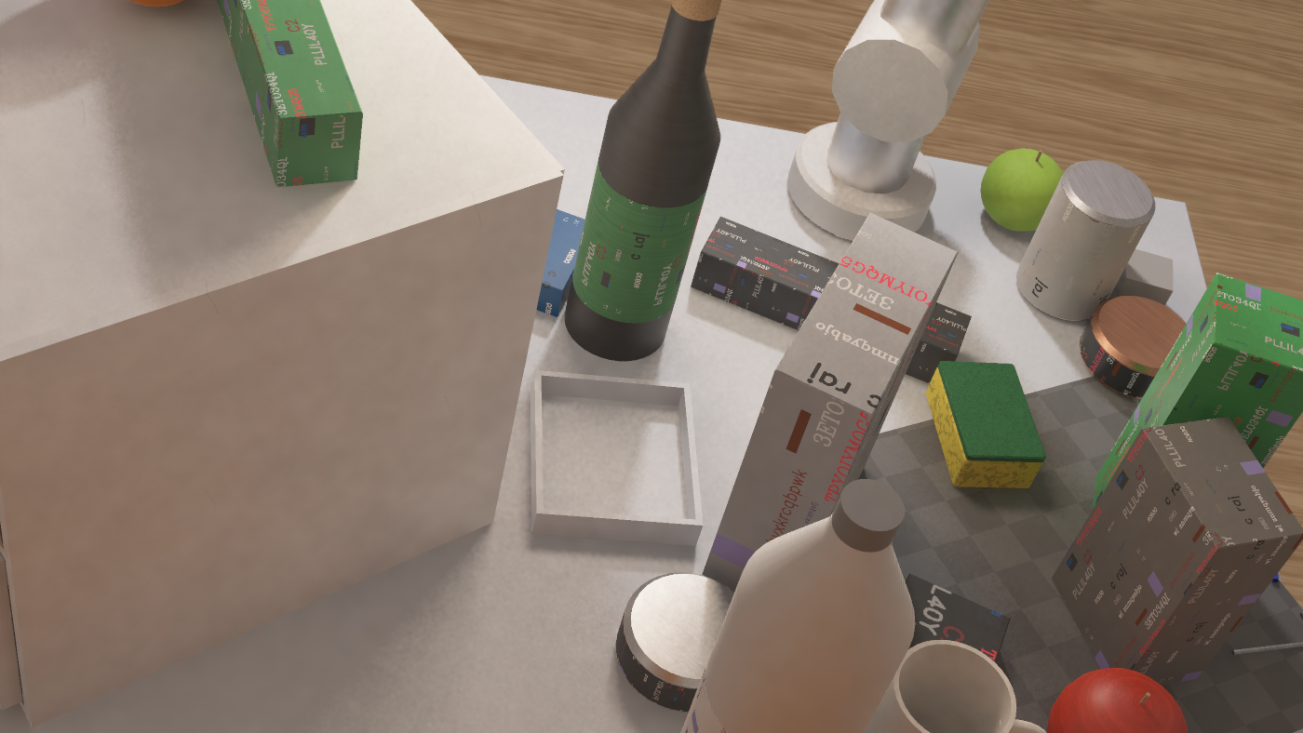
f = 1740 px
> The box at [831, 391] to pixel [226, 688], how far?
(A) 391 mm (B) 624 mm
(A)
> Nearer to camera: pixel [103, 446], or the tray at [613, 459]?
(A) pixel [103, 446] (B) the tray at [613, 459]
(A)
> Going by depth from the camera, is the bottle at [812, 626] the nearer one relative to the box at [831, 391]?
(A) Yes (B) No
(A)
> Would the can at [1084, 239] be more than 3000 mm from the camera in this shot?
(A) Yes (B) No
(B)
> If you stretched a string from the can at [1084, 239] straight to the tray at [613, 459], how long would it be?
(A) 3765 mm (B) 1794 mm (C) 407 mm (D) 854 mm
(C)
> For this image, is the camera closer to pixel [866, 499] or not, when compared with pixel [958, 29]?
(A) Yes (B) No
(A)
